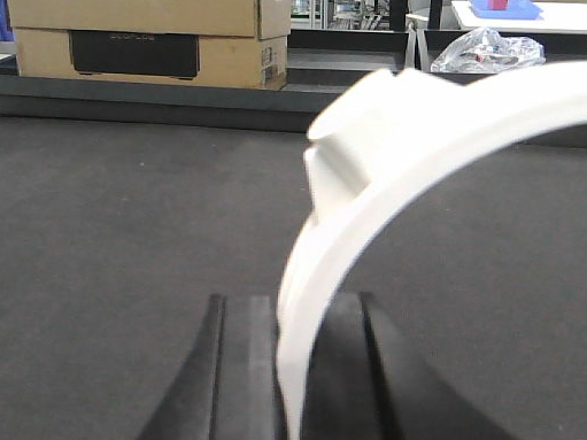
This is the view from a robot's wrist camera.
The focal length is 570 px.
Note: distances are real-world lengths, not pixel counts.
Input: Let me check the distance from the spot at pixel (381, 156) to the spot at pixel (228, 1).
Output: 91.7cm
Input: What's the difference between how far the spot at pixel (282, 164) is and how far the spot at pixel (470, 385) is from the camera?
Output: 38.5cm
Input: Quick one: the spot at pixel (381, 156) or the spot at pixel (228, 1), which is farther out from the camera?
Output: the spot at pixel (228, 1)
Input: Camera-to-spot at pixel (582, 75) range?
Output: 8.5cm
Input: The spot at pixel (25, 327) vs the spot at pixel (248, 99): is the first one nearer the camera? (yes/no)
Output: yes
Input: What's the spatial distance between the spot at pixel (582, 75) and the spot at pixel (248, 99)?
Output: 90.7cm
